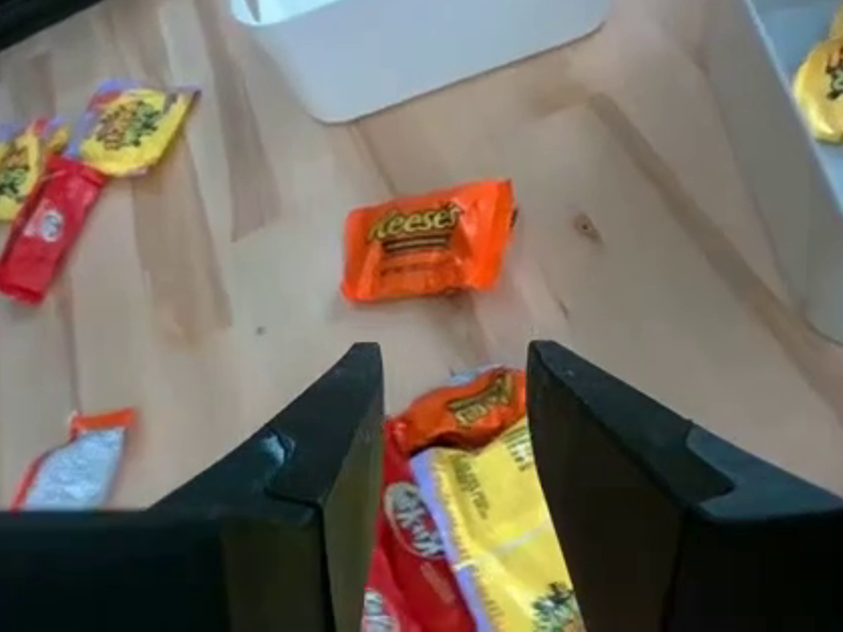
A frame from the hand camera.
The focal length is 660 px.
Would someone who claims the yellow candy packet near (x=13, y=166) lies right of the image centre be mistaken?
Yes.

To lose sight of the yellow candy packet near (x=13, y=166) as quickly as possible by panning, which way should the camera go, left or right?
Right.

